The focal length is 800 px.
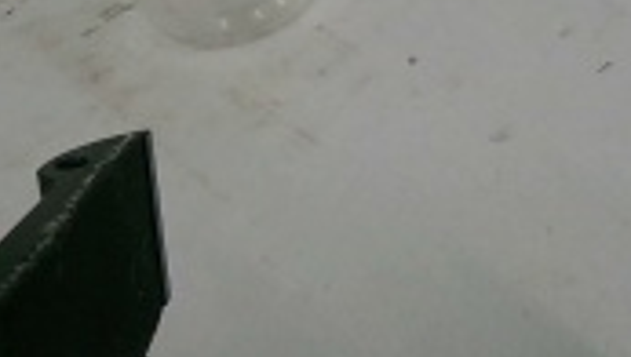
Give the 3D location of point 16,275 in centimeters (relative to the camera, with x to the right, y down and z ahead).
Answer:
(-2.6, 0.8, 7.2)

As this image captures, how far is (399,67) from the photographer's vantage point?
0.611ft

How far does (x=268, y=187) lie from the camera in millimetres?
168

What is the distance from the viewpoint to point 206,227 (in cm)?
16.4

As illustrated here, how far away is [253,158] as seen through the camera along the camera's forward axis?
0.174 meters

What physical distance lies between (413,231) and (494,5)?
0.072 meters

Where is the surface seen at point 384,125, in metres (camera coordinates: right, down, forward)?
(0.016, -0.012, 0.175)

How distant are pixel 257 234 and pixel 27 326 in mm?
89

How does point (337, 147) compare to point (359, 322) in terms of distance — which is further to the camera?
point (337, 147)

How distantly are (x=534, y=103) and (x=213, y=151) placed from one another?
72 millimetres

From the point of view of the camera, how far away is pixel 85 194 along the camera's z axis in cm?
8.5

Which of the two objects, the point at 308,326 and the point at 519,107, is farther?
the point at 519,107

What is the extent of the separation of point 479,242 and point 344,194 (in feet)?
0.097

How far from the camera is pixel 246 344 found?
0.477 ft

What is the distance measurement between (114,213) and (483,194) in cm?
8.8

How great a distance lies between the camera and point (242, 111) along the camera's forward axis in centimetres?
18.4

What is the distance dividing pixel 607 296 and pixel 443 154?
0.149 feet

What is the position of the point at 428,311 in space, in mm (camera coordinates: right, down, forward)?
(21, 24, 144)

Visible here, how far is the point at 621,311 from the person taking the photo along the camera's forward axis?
0.137 m

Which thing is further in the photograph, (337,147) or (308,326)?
(337,147)

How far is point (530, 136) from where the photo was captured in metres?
0.166
